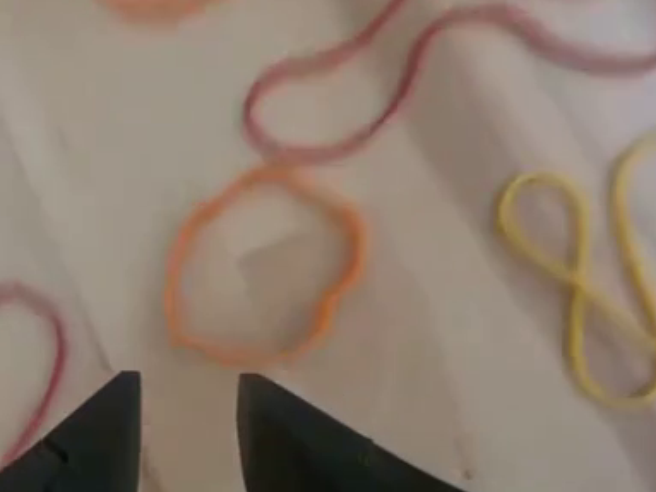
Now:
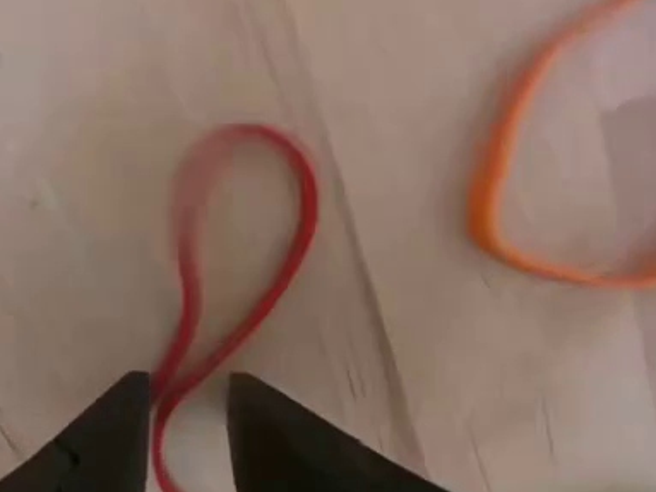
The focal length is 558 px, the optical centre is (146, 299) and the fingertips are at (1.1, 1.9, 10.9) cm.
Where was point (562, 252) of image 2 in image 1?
[229, 340]
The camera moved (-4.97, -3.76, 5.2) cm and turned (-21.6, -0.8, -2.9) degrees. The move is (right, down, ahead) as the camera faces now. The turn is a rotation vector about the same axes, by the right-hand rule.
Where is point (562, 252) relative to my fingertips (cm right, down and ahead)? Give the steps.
Same point in image 1: (229, 340)
Lens distortion: small
Corrected for the turn = (229, 340) rotated by (21.6, 0.8, 2.9) degrees = (244, 129)
Disparity in x = 244 − 562 = -318 px
Pixels from centre = 244 − 146 = 98 px
Depth = (focal length × move right − pixels from centre × move ahead) / disparity = (558 × (-4.97) − 98 × 5.2) / (-318) = (-2773.26 − 509.6) / (-318) = -3282.86 / (-318) = 10.3 cm
Right of the camera = (x − centre x) × depth / focal length = (562 − 146) × 10.3 / 558 = 7.7 cm
Down from the camera = (y − centre y) × depth / focal length = (252 − 299) × 10.3 / 558 = -0.9 cm
From the fingertips = (right, down, depth) − fingertips = (7.7, -0.9, 10.3) − (1.1, 1.9, 10.9) = (6.6, -2.8, -0.6) cm
Would the fingertips close on that exact spot? no
